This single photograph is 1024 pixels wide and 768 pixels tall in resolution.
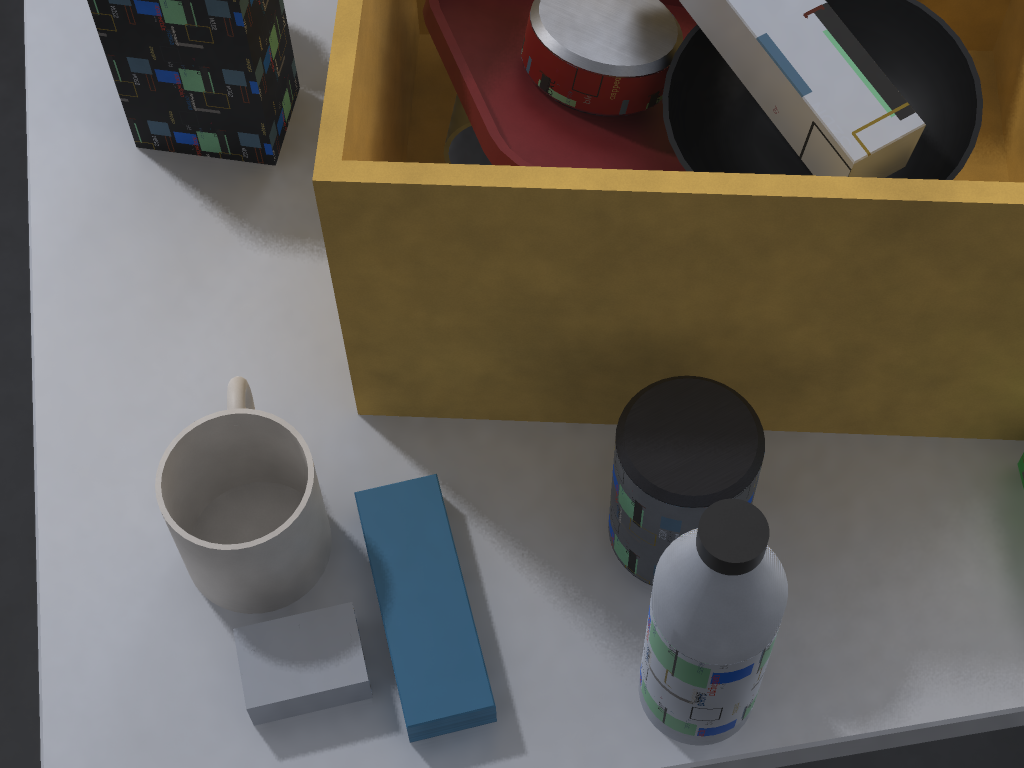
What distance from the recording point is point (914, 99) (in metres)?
0.883

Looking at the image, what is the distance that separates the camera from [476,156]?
3.357 feet

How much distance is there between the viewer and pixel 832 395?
90.2 cm

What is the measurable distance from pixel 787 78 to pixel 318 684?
386mm

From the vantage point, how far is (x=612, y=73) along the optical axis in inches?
34.18

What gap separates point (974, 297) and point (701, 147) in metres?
0.165

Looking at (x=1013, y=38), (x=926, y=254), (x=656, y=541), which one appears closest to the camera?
(x=926, y=254)

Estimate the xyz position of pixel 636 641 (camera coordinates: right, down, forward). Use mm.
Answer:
(66, 137, 876)

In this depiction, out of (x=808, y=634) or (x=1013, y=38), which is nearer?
(x=808, y=634)

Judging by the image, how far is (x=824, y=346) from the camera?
33.81 inches

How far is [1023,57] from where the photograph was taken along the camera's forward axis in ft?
3.277

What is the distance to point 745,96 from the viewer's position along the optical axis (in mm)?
901

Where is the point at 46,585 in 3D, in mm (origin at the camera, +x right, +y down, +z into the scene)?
(-253, 110, 898)

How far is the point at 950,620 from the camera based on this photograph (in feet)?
2.885

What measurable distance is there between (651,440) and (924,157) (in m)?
0.214

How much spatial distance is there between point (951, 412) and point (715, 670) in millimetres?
246

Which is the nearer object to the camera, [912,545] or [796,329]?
[796,329]

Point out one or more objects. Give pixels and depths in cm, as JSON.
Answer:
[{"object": "block", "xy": [302, 663], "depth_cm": 84.6}, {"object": "can", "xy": [678, 464], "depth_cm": 80.5}]
